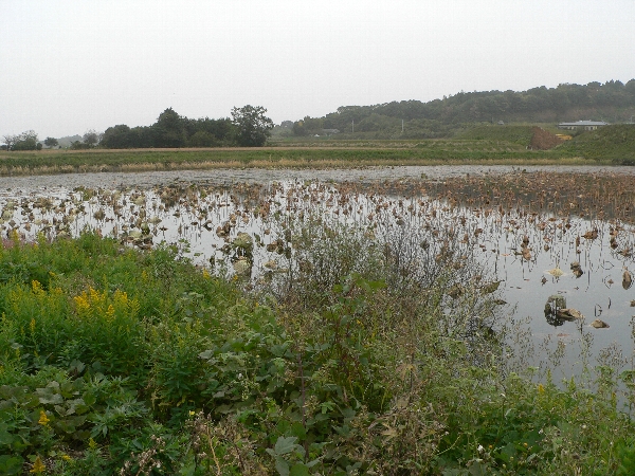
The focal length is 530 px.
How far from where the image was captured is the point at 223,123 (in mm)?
54219

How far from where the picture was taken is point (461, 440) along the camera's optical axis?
3.26 metres

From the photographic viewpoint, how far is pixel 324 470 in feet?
10.0

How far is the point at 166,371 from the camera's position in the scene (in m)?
3.99

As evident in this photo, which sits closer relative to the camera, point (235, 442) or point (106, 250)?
point (235, 442)

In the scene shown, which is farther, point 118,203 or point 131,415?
point 118,203

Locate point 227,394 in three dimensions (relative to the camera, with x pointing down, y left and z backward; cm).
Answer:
(113, 65, -385)

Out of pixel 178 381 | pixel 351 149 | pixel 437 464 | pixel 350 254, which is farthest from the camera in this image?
pixel 351 149

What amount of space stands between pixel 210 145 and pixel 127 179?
26.2 meters

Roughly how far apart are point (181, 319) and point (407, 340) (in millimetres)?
2255

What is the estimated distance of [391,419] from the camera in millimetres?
2498

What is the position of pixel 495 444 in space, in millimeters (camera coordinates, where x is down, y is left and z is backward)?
(1264, -1090, -3262)

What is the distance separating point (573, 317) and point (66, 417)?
5977mm

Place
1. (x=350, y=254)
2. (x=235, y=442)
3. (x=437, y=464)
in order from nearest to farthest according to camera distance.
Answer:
1. (x=235, y=442)
2. (x=437, y=464)
3. (x=350, y=254)

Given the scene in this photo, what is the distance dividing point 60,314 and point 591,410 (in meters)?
4.08

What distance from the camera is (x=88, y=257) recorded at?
7855 millimetres

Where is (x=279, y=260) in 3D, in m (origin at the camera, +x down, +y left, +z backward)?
(0.41, 0.67, -9.51)

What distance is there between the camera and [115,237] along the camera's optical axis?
1105 cm

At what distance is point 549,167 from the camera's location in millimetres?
31703

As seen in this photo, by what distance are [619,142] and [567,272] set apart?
121 ft

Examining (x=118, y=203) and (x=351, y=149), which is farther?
(x=351, y=149)

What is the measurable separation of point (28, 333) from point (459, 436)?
3.49m

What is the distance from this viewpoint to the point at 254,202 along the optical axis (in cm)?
1666
